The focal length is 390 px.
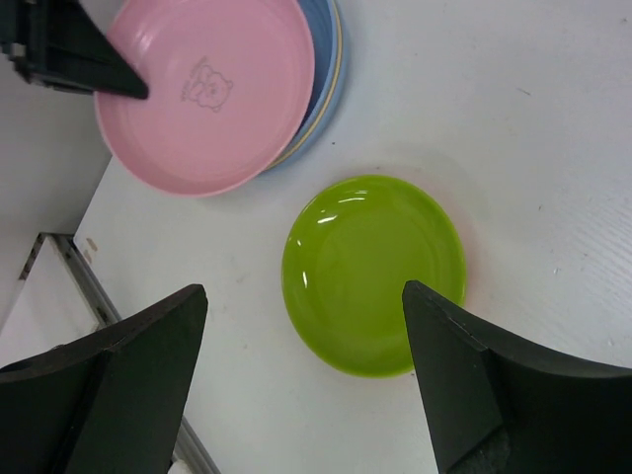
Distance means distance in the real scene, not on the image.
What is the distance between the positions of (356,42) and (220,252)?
23.4cm

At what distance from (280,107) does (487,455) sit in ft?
0.998

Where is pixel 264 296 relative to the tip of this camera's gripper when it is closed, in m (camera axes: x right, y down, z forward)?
(-0.045, 0.034, 0.215)

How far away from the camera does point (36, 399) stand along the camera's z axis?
0.061 metres

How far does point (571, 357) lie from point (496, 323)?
203 millimetres

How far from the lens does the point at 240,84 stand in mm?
343

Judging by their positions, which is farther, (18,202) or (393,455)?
(18,202)

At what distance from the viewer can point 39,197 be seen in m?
0.568

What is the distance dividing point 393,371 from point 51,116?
54.1 centimetres

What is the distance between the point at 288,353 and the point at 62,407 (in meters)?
0.288

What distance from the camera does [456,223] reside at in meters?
0.281

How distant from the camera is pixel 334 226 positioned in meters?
0.319

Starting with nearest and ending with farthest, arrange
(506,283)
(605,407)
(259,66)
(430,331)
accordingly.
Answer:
(605,407) < (430,331) < (506,283) < (259,66)

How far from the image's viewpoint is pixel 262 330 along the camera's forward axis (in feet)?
1.190

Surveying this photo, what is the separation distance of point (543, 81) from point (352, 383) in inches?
10.22

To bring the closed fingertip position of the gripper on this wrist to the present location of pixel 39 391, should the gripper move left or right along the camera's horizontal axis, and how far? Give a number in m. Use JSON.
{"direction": "left", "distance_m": 0.039}

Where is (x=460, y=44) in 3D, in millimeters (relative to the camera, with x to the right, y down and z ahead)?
(107, -146, 289)

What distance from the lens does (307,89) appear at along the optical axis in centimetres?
30.8

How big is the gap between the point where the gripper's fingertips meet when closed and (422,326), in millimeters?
47

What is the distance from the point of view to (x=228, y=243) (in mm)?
393

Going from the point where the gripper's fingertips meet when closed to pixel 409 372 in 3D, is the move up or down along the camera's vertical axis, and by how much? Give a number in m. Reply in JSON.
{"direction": "down", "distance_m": 0.080}

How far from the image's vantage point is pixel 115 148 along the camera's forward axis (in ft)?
1.131

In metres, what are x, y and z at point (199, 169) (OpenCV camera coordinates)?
(-0.105, -0.063, 0.347)

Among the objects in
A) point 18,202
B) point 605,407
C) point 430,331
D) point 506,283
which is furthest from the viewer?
point 18,202

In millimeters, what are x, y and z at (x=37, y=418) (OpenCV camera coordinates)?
(-44, 28, 61)

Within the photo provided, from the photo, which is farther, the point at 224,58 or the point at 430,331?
the point at 224,58

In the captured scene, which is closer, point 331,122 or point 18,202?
point 331,122
